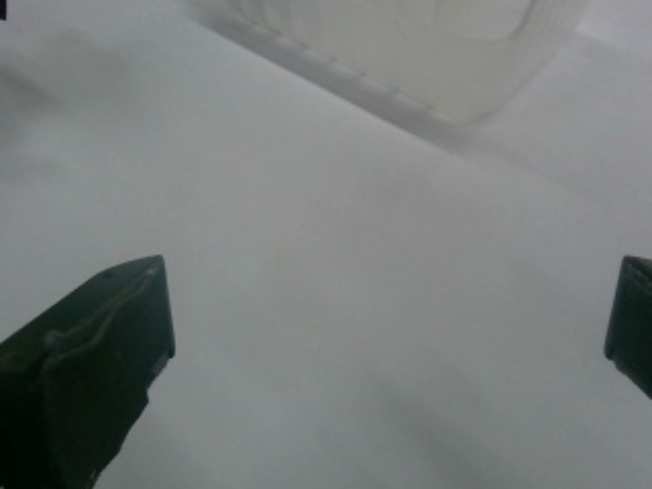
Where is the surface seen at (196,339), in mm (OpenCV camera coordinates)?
(-53, 39, 185)

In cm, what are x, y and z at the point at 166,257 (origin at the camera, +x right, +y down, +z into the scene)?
(-7.3, 0.6, 20.9)

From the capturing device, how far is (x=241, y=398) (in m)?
0.17

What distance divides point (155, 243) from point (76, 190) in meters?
0.06

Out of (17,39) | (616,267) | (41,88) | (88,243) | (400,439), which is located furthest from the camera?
(17,39)

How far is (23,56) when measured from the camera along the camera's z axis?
30.9 centimetres

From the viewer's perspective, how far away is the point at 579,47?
0.27 meters

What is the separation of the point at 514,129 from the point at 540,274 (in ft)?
0.30

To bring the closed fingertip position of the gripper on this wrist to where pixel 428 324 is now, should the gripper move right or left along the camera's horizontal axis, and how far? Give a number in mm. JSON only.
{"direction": "right", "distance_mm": 27}

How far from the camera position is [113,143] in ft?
0.84

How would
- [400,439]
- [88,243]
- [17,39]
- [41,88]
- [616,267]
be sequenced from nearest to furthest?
[400,439] < [616,267] < [88,243] < [41,88] < [17,39]

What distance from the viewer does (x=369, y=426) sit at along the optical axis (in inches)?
6.33

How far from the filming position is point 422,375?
0.554ft

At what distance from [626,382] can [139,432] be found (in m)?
0.18

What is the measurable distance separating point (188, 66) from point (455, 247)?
0.687 ft

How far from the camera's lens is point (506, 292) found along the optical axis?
185mm

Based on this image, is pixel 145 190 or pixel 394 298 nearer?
pixel 394 298

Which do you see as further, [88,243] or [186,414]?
[88,243]

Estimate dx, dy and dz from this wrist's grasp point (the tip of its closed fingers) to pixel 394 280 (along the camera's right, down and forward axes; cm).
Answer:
(1.5, 0.9, 8.1)

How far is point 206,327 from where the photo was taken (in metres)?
0.19

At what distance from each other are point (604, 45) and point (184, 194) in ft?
0.89

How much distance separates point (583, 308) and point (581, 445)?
2.15 inches

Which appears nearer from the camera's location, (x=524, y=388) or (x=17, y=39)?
(x=524, y=388)

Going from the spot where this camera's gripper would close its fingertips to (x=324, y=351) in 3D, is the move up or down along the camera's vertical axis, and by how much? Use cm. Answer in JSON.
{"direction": "down", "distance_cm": 3.6}

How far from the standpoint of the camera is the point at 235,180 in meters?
0.23

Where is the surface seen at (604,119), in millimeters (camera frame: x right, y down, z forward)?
(155, -70, 237)

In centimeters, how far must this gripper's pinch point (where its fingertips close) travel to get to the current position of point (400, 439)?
7.9
